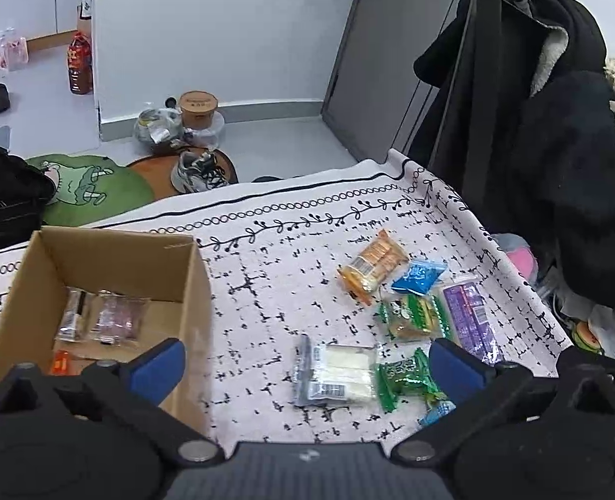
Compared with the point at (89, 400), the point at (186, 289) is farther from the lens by 18.1cm.
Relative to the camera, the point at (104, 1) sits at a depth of 83.3cm.
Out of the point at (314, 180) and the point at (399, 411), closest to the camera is the point at (399, 411).
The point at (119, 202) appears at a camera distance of 100.6cm.
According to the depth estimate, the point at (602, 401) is 6.5cm from the camera.
